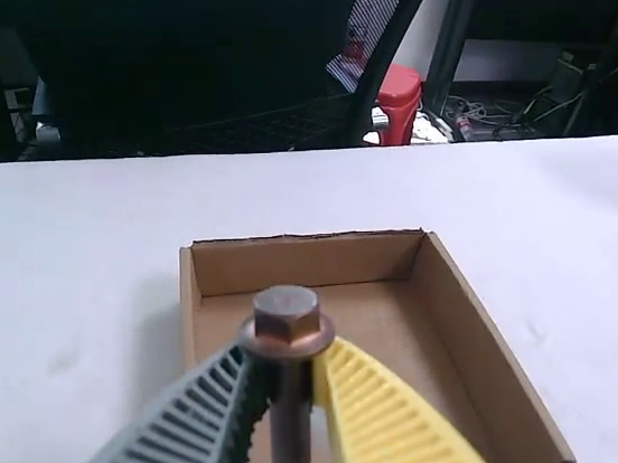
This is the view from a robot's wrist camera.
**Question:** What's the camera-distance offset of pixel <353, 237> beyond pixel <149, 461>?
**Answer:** 0.235 m

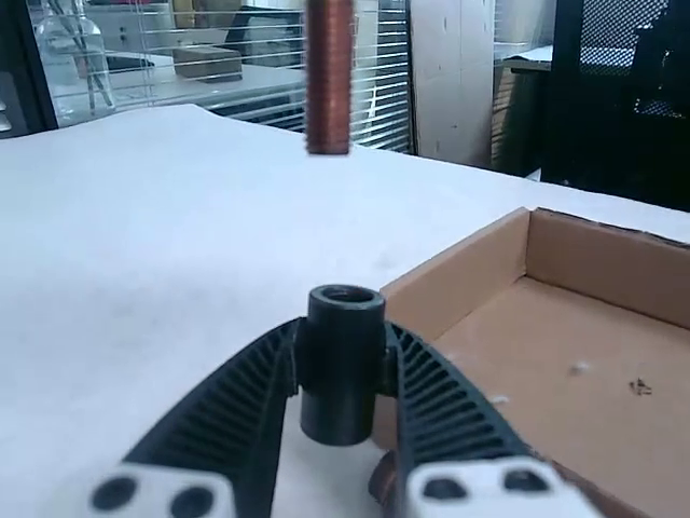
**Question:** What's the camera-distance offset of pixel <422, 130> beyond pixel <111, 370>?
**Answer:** 0.879 m

